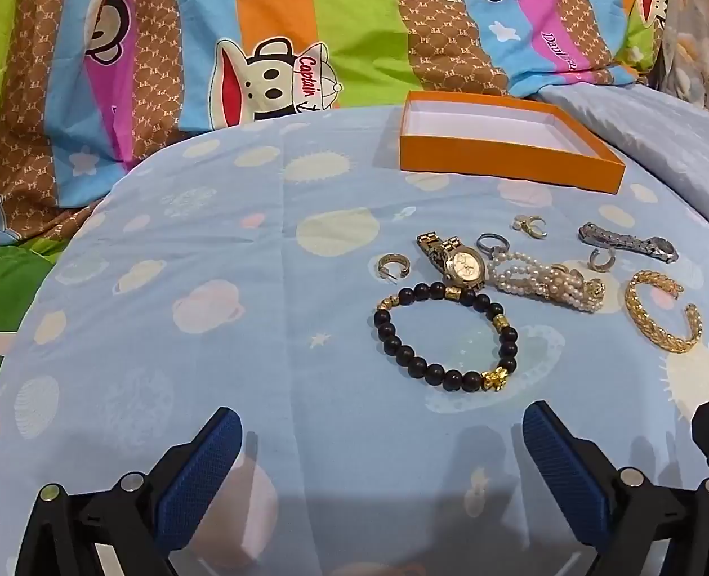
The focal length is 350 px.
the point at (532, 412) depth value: 99 mm
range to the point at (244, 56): 435 mm
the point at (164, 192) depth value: 308 mm
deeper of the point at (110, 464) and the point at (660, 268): The point at (660, 268)
